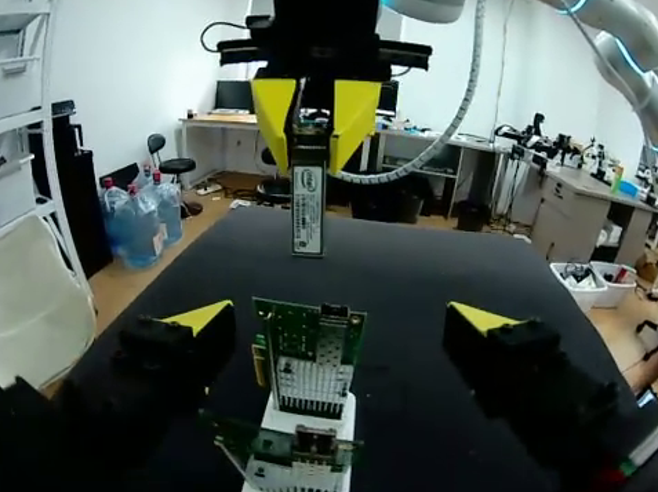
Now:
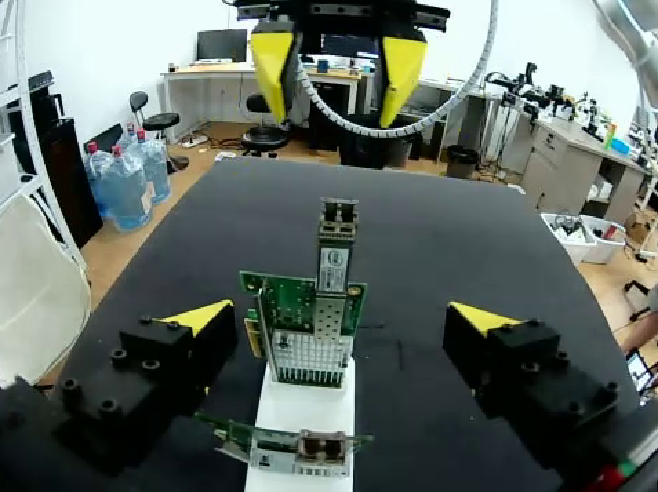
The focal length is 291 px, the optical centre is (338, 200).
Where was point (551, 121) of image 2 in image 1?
[559, 171]
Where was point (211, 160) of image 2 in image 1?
[225, 208]
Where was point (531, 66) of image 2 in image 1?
[539, 117]
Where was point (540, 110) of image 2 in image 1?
[548, 161]
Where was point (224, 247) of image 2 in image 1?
[234, 285]
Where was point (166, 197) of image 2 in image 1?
[178, 240]
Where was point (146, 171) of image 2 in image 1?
[160, 213]
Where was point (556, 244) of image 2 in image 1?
[562, 287]
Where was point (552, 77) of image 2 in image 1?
[559, 127]
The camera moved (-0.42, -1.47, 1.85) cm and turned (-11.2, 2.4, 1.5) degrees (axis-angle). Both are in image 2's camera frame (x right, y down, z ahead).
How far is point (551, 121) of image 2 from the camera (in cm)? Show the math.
Match in image 1: (559, 171)
Lens distortion: too large to triangulate
Depth by eye ~ 165.6 cm
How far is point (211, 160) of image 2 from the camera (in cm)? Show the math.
Match in image 1: (225, 208)
Lens distortion: too large to triangulate
Depth by eye ~ 226.0 cm
